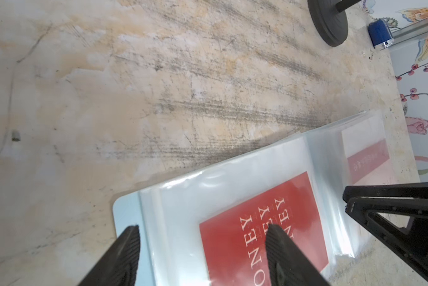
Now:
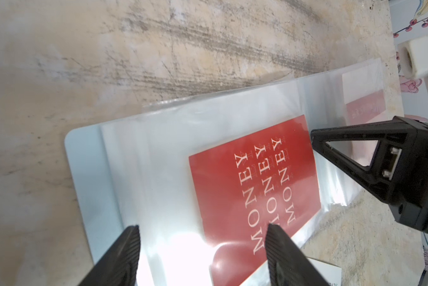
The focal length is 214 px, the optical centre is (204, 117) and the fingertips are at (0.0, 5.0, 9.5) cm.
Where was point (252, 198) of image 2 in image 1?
[257, 258]
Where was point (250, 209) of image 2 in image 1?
[255, 270]
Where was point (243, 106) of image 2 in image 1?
[250, 168]
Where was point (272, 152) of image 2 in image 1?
[275, 211]
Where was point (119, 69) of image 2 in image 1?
[152, 144]
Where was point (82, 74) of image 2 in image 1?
[126, 152]
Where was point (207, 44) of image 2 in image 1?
[220, 114]
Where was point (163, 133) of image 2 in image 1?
[185, 197]
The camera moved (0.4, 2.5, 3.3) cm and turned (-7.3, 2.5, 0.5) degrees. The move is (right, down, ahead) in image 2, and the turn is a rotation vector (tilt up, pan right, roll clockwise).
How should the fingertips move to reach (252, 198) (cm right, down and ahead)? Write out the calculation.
In image 1: (257, 258)
Lens distortion: small, but non-square pixels can throw off triangulation
Depth by eye ≈ 15.3 cm
Right of the camera ≈ 3.4 cm
Down from the camera ≈ 5.4 cm
From the fingertips = (right, down, depth) − fingertips = (3.4, 5.4, 15.3) − (0.0, 5.0, 9.5) = (3.4, 0.4, 5.8) cm
Is that point where the fingertips would close? no
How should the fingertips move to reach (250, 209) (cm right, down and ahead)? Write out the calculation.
In image 1: (255, 270)
Lens distortion: small, but non-square pixels can throw off triangulation
Depth by eye ≈ 15.1 cm
Right of the camera ≈ 3.2 cm
Down from the camera ≈ 6.1 cm
From the fingertips = (right, down, depth) − fingertips = (3.2, 6.1, 15.1) − (0.0, 5.0, 9.5) = (3.2, 1.1, 5.6) cm
Is that point where the fingertips would close? no
